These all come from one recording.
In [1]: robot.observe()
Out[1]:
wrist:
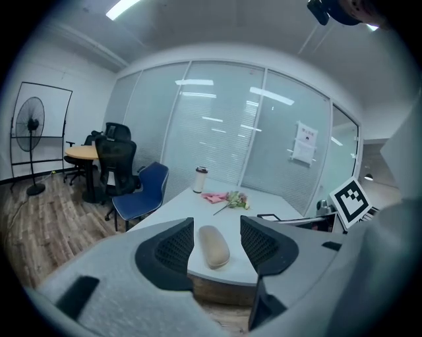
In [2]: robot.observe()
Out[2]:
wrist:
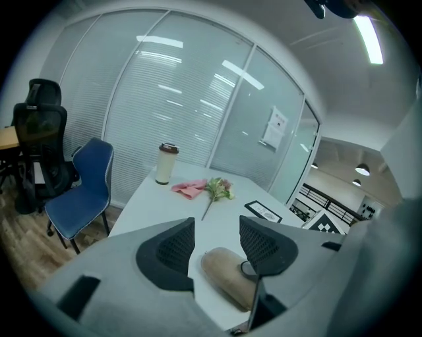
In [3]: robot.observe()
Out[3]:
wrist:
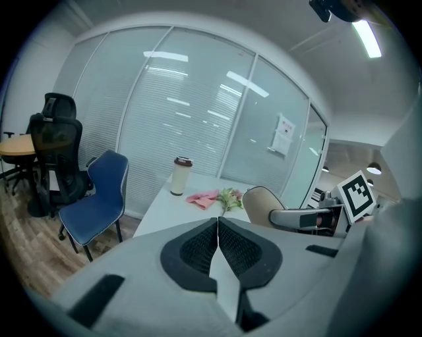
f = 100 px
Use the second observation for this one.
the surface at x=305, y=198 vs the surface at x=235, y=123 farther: the surface at x=305, y=198
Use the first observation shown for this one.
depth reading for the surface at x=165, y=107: 46.6 in
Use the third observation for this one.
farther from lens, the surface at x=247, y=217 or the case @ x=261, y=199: the surface at x=247, y=217
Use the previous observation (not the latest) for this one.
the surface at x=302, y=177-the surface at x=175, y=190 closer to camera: the surface at x=175, y=190
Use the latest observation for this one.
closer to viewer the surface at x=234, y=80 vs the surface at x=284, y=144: the surface at x=234, y=80
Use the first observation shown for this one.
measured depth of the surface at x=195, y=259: 9.2 in
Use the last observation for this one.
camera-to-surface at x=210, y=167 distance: 38.7 in
